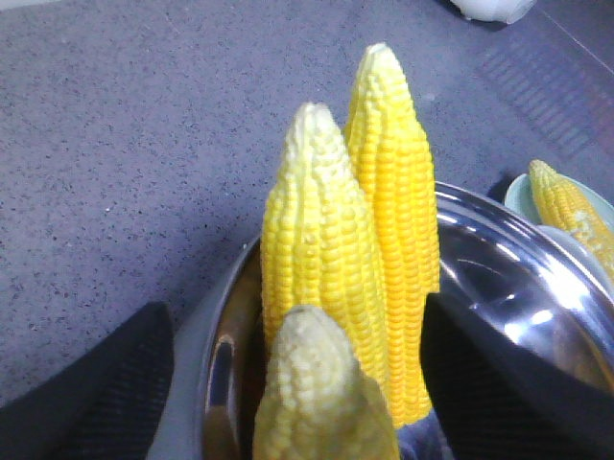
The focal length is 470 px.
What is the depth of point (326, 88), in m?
0.47
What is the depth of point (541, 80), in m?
0.67
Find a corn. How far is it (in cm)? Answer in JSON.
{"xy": [320, 258], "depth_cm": 15.5}
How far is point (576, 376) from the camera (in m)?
0.26
